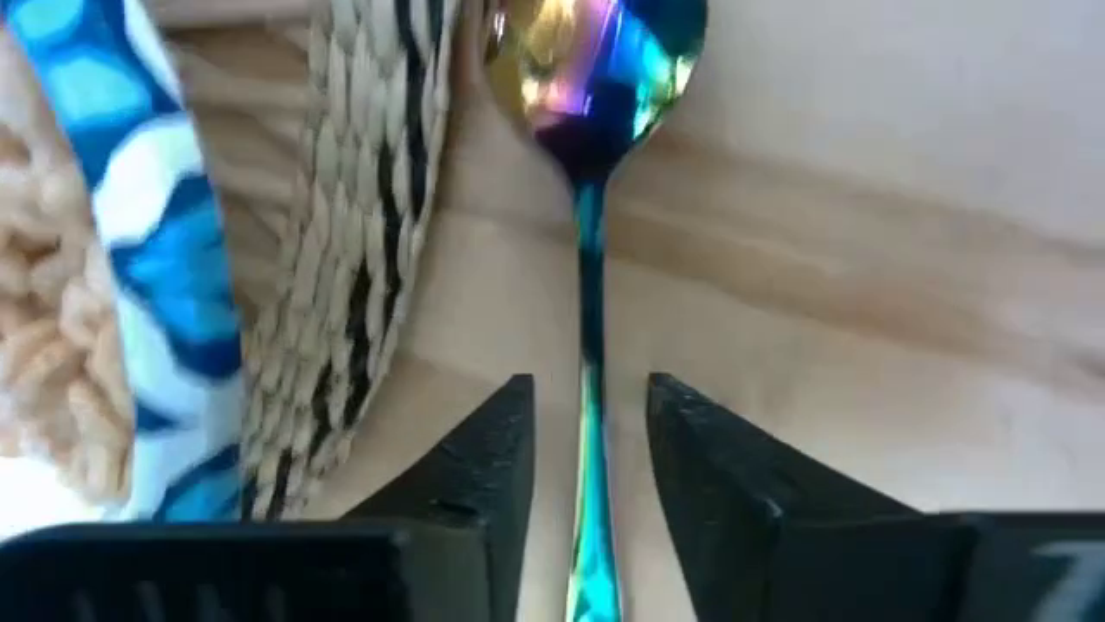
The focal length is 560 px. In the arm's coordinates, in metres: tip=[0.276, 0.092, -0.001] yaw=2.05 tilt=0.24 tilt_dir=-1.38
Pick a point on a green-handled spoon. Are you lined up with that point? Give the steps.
Green-handled spoon: at (593, 69)
Spot straight below the gripper: (602, 400)
Offset right in the image ≈ -0.004 m
Offset up in the image ≈ 0.060 m
Image right, in the arm's axes = (cos(yaw), sin(yaw)) = (cos(2.05), sin(2.05)) = (-0.461, 0.887)
Image up, in the arm's axes = (-sin(yaw), cos(yaw)) = (-0.887, -0.461)
Move = offset right × image right + offset up × image up = -0.004 × (-0.461, 0.887) + 0.060 × (-0.887, -0.461) = (-0.051, -0.031) m
Target = tip + move = (0.276, 0.092) + (-0.051, -0.031) = (0.225, 0.061) m
Length of the move = √((-0.051)² + (-0.031)²) = 0.060 m
Lined up (within 0.02 m)? 0.060 ≥ 0.02, so no
